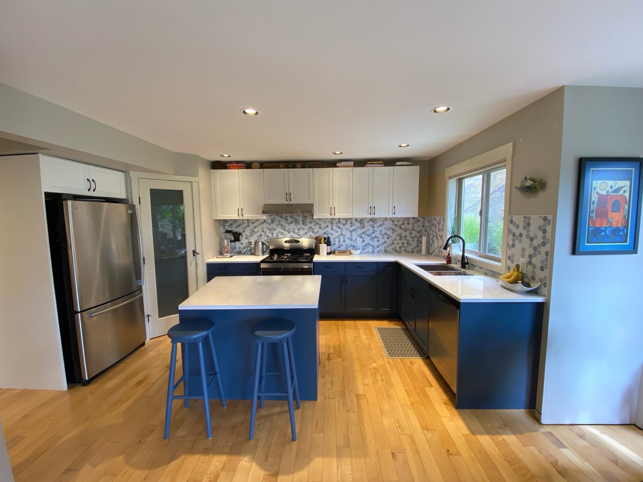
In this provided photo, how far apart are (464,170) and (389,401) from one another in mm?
2382

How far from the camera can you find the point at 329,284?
141 inches

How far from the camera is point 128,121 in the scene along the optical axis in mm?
2154

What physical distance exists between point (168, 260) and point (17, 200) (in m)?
1.37

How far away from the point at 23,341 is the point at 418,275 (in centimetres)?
360

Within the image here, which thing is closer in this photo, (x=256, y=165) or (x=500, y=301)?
(x=500, y=301)

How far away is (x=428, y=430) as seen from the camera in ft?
5.86

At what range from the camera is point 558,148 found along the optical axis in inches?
65.6

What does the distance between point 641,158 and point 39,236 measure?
170 inches

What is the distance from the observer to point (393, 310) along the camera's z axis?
140 inches

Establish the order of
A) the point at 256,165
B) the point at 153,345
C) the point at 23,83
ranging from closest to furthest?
the point at 23,83 < the point at 153,345 < the point at 256,165

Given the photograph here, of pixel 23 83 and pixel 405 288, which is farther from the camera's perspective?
pixel 405 288

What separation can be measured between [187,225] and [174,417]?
213 centimetres

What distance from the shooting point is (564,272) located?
5.62ft

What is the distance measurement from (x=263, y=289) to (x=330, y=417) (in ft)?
3.53

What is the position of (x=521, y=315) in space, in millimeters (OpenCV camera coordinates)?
(1410, 530, 1844)

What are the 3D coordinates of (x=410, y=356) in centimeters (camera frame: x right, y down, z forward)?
(92, 120, 271)

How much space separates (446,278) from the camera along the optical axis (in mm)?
2393

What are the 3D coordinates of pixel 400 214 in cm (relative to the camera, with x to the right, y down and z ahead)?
(113, -38, 376)

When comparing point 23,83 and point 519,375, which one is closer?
point 23,83

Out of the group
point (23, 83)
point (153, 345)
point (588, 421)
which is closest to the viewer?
point (23, 83)

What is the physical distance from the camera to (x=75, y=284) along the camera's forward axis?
2.24 metres

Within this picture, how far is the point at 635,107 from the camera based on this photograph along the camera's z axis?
1642mm
